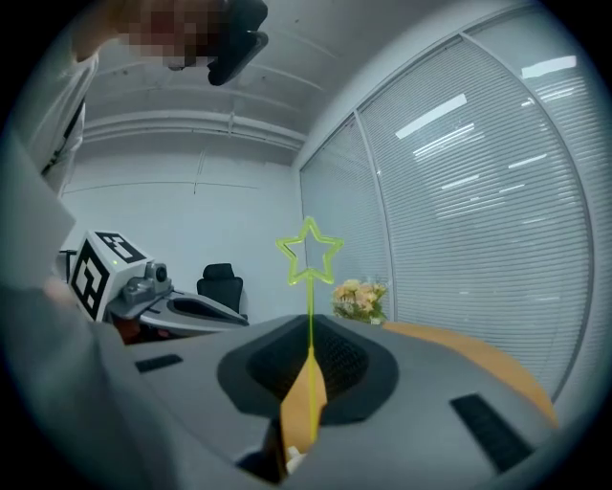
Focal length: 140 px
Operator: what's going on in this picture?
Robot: a fisheye view from a gripper shows a yellow-green star-topped stick upright in front, with flowers, an office chair, a box with black and white markers and a big glass wall with blinds behind it.
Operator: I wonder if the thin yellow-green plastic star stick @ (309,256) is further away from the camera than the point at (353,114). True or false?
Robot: True
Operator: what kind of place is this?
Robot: an indoor office-like room
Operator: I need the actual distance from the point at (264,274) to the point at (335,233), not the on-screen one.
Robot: 0.96 m
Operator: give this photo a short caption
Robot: star wand held up in an office
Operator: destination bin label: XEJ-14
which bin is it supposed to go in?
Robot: XEJ-14
